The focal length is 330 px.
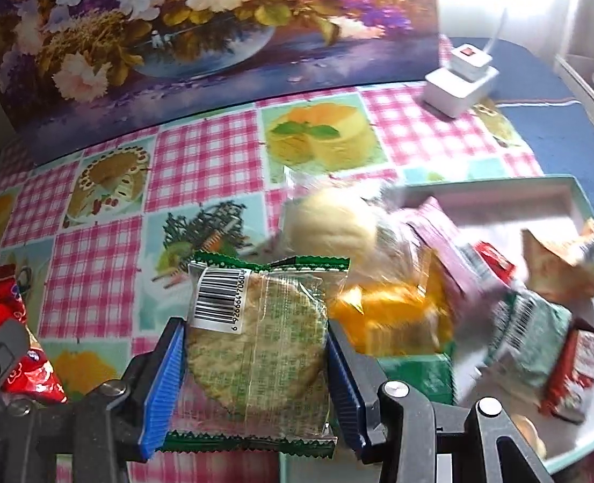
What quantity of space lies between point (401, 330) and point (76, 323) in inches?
10.93

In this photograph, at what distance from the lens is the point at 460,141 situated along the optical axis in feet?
1.001

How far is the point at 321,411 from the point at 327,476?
0.402 feet

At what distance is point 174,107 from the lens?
1.187 ft

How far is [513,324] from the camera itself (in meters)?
0.178

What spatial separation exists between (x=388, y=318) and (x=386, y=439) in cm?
11.4

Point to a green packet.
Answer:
[529,332]

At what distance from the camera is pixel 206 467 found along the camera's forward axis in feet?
0.622

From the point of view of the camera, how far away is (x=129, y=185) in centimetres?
32.8

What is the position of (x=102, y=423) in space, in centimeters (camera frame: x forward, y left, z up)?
(5.8, 4.4, -4.3)

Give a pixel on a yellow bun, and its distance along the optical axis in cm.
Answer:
(330, 225), 20.7 cm

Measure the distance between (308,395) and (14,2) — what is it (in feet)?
1.634

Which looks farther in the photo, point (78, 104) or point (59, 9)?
point (78, 104)

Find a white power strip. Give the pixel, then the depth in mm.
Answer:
[459, 80], 310 mm

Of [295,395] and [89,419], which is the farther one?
[295,395]

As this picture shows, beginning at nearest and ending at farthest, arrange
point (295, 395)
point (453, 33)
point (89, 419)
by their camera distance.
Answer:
point (89, 419), point (295, 395), point (453, 33)

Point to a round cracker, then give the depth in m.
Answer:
(258, 343), 0.108 m

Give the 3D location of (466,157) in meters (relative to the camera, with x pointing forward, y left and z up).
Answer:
(0.293, -0.173, 0.082)

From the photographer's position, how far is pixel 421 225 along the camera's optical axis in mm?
221

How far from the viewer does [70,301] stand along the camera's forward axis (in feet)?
0.874

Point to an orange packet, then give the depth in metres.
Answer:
[395, 316], 0.179 metres

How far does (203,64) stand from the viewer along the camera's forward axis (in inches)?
12.91
